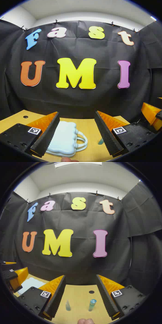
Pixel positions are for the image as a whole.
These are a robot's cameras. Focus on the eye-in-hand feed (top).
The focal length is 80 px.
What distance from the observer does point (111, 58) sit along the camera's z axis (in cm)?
64.2

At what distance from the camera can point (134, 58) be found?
25.41 inches

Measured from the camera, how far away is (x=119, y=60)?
2.074 feet

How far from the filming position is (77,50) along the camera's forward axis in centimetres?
62.0

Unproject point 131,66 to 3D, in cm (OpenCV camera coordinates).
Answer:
(55.0, -18.0, 64.3)

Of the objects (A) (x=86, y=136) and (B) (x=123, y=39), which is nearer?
(A) (x=86, y=136)

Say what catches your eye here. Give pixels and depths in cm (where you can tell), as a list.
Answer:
- small pale blue suitcase (65, 139)
- wooden table (91, 131): 43.0 cm

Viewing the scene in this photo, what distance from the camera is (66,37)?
619mm

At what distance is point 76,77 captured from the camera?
1.996 feet

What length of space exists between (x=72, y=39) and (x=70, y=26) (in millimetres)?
264

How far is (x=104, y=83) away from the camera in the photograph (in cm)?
62.8

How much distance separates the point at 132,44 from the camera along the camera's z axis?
0.650m

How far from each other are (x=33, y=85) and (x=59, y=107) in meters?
0.352

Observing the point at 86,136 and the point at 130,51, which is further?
the point at 130,51

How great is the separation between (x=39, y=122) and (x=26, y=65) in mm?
767

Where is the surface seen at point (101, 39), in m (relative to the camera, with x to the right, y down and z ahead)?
(0.215, -0.492, 0.645)

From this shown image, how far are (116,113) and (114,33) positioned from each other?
1070 mm
